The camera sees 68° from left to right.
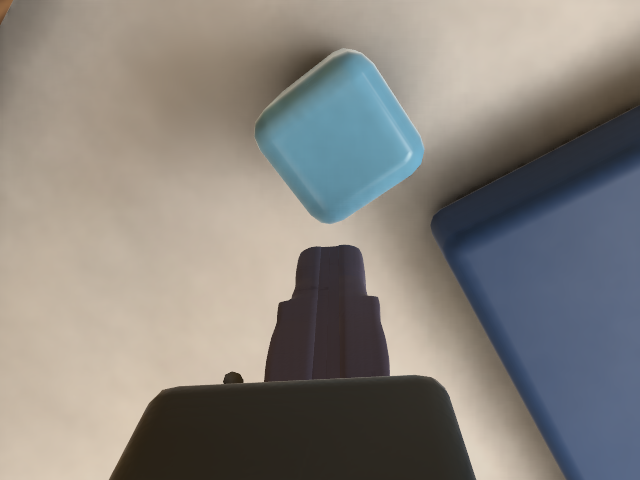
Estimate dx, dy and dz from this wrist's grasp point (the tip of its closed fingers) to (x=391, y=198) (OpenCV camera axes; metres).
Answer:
(0.035, -0.033, 0.094)

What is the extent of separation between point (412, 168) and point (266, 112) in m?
0.055

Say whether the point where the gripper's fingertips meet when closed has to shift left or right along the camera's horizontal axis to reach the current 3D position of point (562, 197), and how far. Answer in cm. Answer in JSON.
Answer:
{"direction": "right", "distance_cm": 10.3}

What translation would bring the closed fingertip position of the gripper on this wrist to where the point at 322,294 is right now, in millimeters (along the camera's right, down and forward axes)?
(-3, 6, -35)

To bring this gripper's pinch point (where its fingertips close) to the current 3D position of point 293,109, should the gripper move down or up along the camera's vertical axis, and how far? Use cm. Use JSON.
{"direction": "up", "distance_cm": 5.3}

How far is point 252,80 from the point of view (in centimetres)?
24.1

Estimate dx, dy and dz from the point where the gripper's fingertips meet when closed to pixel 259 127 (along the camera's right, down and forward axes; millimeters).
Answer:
(-25, -49, -4)

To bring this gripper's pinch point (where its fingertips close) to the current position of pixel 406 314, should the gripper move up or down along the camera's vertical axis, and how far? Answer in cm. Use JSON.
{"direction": "down", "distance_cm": 3.6}

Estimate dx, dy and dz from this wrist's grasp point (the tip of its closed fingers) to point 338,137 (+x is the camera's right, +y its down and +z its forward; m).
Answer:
(0.002, -0.044, -0.007)

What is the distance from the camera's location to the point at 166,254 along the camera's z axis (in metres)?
0.279

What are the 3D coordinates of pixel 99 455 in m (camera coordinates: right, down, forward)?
(-0.159, 0.155, 0.343)

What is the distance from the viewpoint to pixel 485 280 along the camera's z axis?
0.225 meters

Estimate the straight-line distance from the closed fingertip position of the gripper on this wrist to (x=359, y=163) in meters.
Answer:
0.038

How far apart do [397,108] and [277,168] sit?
4.6 cm

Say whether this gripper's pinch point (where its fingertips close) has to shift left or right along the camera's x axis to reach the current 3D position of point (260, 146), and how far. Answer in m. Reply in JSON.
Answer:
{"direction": "left", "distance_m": 0.025}

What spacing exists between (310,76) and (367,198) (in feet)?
0.153

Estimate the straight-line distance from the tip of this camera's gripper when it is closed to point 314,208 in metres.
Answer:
0.022

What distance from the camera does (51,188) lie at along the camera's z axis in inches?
10.46

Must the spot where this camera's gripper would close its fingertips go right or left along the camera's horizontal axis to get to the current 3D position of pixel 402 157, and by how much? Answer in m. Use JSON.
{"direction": "right", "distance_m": 0.024}

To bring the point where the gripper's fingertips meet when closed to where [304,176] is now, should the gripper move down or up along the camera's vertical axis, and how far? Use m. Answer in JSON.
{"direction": "up", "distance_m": 0.032}
